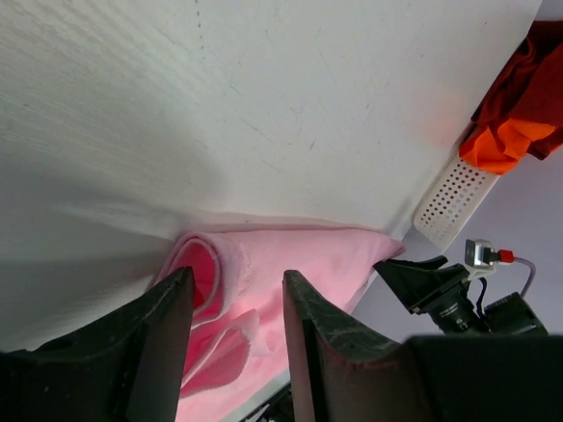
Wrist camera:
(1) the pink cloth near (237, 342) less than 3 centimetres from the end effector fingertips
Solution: No.
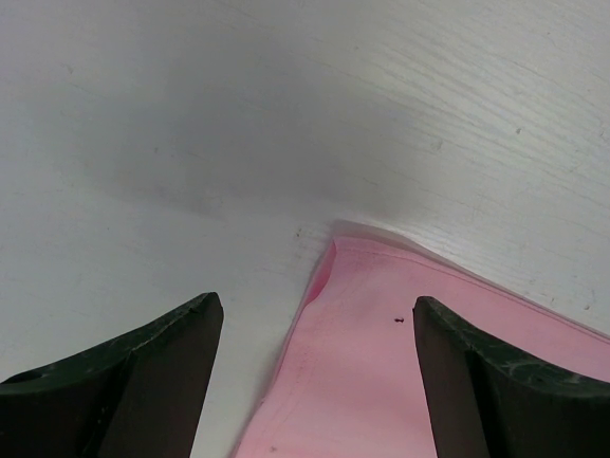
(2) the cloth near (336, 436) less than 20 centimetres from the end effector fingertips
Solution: Yes.
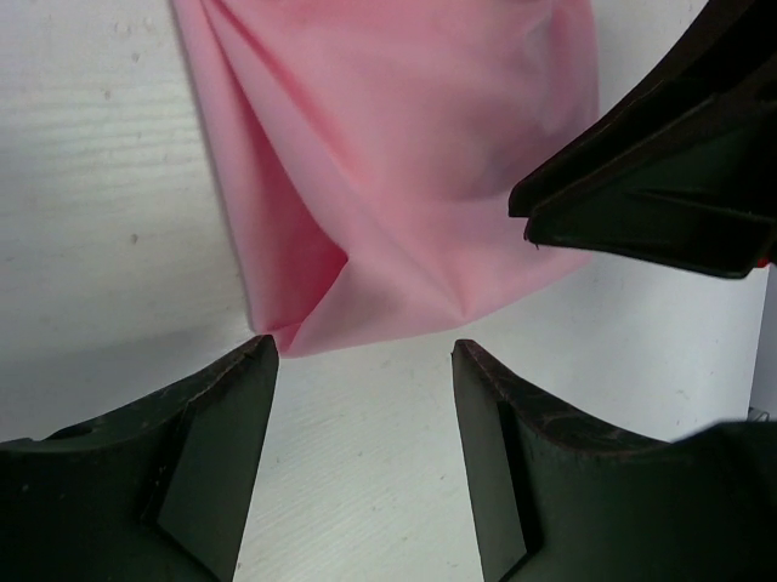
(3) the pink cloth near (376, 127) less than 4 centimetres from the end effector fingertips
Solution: No.
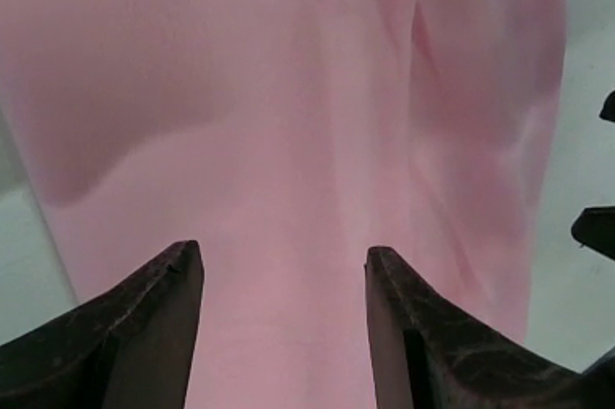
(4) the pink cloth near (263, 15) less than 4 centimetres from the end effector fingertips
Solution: No.
